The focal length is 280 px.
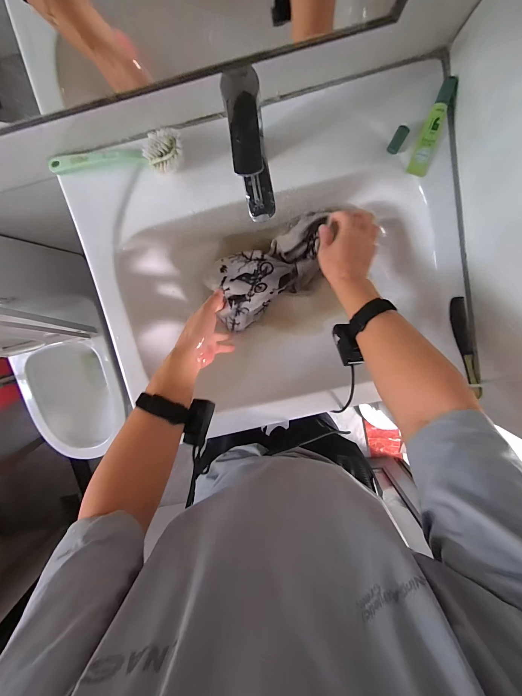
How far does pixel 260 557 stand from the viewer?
24.5 centimetres

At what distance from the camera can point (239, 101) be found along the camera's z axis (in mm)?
286

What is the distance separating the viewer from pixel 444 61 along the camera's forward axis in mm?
395

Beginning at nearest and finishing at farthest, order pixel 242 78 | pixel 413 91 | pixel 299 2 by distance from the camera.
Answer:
1. pixel 242 78
2. pixel 299 2
3. pixel 413 91

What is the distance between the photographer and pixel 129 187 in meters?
0.441

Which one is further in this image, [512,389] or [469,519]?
[512,389]

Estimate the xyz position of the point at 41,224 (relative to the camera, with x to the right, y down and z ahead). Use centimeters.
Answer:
(-66.7, -37.7, 85.0)

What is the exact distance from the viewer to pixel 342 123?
16.45 inches

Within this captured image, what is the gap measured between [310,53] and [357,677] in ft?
2.084

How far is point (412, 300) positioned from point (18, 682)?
61.8 centimetres

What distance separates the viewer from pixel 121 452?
1.119 feet

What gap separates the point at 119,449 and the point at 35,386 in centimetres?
92.0

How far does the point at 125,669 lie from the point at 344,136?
61.9cm

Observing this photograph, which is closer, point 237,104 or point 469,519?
point 469,519

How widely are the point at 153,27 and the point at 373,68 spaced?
0.338m

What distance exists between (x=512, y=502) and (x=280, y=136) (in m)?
0.514

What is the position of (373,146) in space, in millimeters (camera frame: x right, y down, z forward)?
(171, -306, 423)

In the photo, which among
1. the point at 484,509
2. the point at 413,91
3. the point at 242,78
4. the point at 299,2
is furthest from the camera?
the point at 413,91

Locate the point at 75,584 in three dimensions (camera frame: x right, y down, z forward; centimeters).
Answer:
(-15.7, 20.0, 23.6)

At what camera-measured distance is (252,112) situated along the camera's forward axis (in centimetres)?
28.9

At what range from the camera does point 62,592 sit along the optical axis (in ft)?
0.759

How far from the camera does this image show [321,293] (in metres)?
0.599
